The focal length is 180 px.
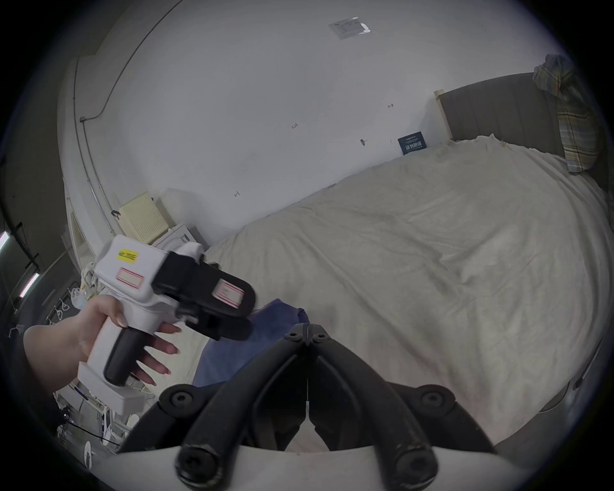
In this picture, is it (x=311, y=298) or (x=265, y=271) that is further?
(x=265, y=271)

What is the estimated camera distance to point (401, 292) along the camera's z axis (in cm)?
24.7

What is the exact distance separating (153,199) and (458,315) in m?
2.342

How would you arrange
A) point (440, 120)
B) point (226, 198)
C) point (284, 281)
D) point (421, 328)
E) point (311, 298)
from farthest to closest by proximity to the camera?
1. point (226, 198)
2. point (440, 120)
3. point (284, 281)
4. point (311, 298)
5. point (421, 328)

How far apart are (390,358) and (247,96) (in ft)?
4.713

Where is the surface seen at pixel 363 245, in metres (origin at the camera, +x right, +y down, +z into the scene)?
(0.127, 0.000, 0.392)

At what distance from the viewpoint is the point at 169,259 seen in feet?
0.422

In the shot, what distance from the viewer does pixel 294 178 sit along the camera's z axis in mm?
1182

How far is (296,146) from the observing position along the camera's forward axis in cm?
106.2

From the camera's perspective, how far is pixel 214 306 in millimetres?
119

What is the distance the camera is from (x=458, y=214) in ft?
0.970

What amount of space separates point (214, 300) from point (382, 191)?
0.622 m

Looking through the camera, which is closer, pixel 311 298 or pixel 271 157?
pixel 311 298

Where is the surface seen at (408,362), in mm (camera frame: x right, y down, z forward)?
(119, 138, 163)

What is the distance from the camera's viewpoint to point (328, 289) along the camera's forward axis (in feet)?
1.104

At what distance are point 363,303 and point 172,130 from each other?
181.5 cm

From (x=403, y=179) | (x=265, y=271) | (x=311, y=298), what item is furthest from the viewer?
(x=403, y=179)

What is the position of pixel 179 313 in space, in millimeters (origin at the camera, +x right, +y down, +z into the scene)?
(-120, 63, 135)

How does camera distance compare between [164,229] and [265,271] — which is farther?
[164,229]

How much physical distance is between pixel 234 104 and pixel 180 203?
1.045 meters

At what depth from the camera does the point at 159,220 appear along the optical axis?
4.451 ft

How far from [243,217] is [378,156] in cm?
110.0

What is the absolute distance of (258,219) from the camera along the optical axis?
4.277 ft
